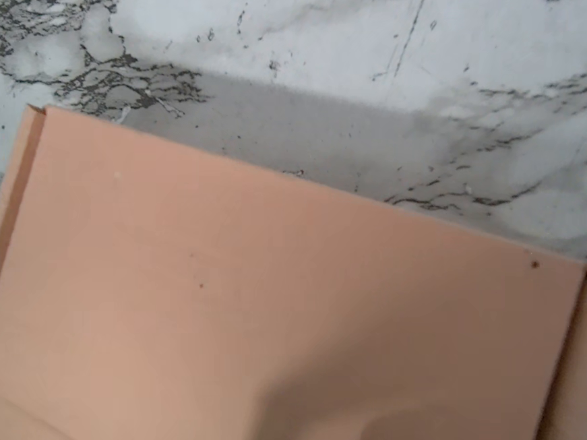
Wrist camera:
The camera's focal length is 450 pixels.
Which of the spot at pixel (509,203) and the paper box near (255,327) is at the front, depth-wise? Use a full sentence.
Looking at the spot at pixel (509,203) and the paper box near (255,327), what sits nearer the lens is the paper box near (255,327).

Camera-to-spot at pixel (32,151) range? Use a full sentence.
As far as I can tell, the spot at pixel (32,151) is 128 millimeters from the camera.

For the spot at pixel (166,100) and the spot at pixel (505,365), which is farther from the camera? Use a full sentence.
Comparing the spot at pixel (505,365) and the spot at pixel (166,100), the more distant object is the spot at pixel (166,100).

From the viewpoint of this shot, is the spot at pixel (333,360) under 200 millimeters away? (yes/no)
yes

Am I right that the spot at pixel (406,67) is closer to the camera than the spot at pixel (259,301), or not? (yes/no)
no

